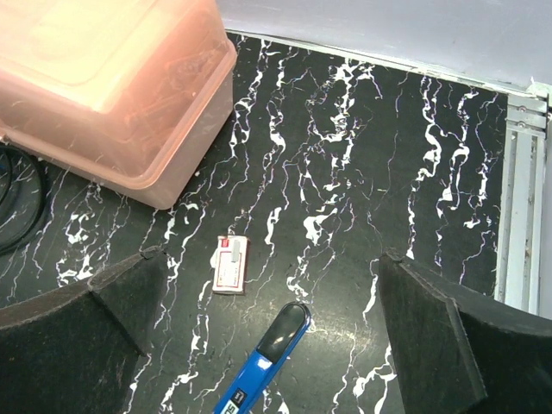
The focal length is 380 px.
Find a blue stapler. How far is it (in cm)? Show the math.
Location: (292, 321)
Edges: (251, 354), (277, 371)
Span in pixels = sqrt((277 - 251)^2 + (371 - 354)^2) = 31 px
True span ≈ 3.2 cm
Distance from the camera = focal length * true span / span in pixels = 380 * 3.2 / 31 = 39.2 cm
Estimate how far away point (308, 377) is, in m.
0.419
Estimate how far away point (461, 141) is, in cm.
53.7
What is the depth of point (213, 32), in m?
0.393
